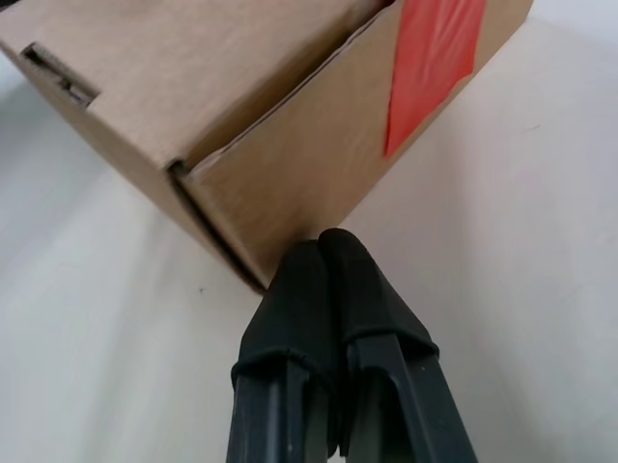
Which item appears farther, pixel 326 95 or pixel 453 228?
pixel 453 228

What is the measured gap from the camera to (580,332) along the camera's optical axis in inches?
3.78

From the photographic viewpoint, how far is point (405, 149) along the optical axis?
123 mm

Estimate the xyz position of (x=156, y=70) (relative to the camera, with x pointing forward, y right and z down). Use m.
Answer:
(0.074, -0.029, -0.031)

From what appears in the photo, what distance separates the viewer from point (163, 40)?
0.08m

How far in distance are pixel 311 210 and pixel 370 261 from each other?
0.087ft

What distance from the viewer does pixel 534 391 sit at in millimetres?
92

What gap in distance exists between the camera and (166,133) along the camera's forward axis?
64 mm

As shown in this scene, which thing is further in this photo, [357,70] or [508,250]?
[508,250]

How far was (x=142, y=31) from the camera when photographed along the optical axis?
8.2 centimetres

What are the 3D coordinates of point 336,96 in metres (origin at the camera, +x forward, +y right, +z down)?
(0.077, 0.006, -0.027)

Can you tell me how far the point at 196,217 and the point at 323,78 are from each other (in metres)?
0.04

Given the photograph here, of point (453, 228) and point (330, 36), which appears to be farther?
point (453, 228)

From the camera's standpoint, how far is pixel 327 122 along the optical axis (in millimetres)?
80

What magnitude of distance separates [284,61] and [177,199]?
32 millimetres

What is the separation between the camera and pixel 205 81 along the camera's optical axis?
68 millimetres

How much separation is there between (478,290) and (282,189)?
0.208 feet

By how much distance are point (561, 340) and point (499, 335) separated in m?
0.01

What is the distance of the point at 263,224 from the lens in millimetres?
80

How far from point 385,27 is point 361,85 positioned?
0.01 meters

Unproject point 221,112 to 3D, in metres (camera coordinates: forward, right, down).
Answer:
(0.063, -0.014, -0.020)
